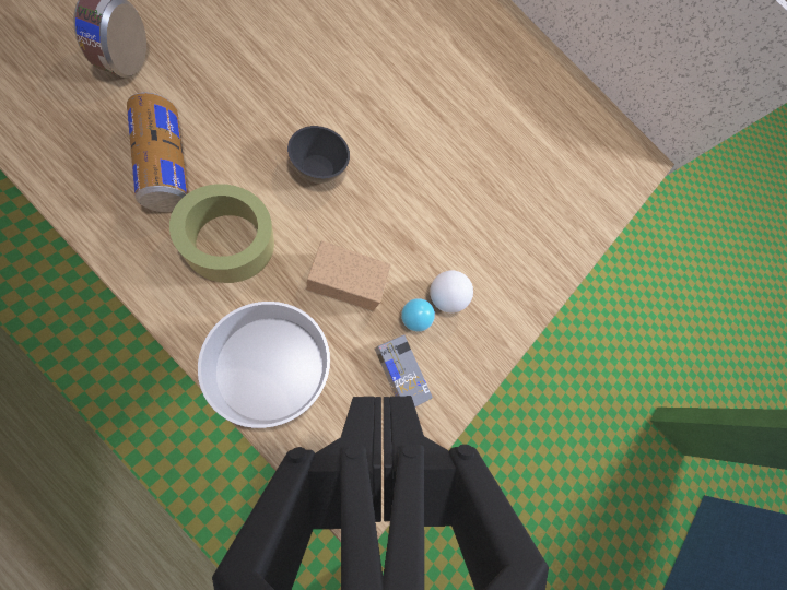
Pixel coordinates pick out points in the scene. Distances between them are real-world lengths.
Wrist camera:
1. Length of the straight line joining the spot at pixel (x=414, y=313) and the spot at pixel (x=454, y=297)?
About 54 mm
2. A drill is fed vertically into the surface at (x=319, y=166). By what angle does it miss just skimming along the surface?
About 90°
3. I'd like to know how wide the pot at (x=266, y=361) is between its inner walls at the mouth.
About 119 mm
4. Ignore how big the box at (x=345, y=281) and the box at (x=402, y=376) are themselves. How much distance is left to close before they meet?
About 45 mm
